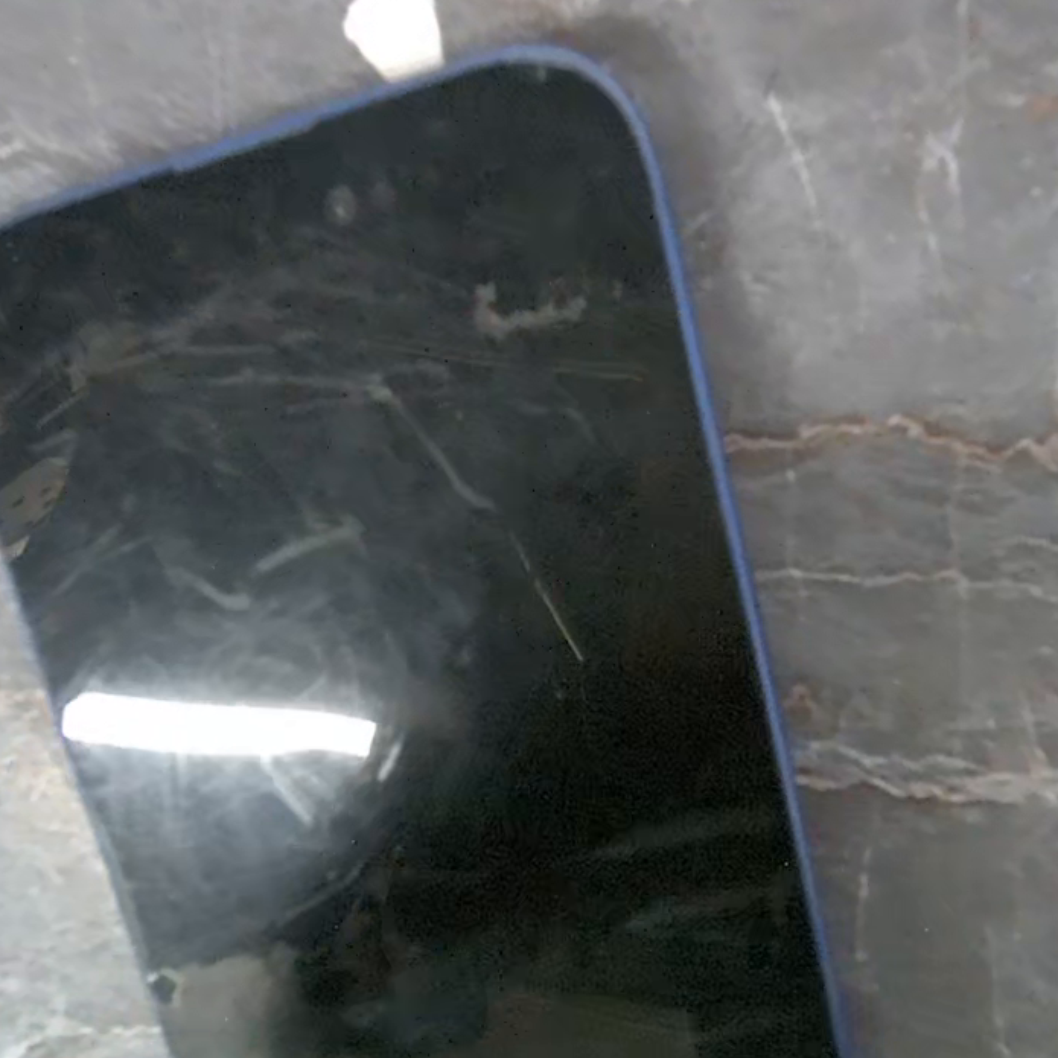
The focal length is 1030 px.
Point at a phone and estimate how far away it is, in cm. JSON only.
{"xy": [328, 382], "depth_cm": 9.7}
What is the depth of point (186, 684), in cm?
10.5
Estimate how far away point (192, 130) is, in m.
0.10
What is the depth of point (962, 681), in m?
0.10
